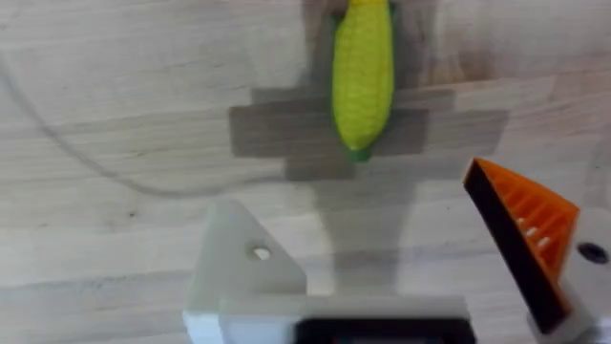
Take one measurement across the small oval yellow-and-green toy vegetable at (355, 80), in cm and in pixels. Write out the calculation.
True size: about 3.3 cm
Endpoints: (332, 80), (393, 80)
Apparent size = 393 - 332 = 61 px
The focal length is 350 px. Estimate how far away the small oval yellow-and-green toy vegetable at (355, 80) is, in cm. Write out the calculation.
Depth = focal length * true size / apparent size = 350 * 3.3 / 61 = 18.9 cm
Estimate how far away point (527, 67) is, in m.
0.210
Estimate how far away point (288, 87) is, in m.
0.211
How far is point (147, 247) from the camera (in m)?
0.261
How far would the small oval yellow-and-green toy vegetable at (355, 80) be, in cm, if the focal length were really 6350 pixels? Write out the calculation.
Depth = focal length * true size / apparent size = 6350 * 3.3 / 61 = 343.5 cm
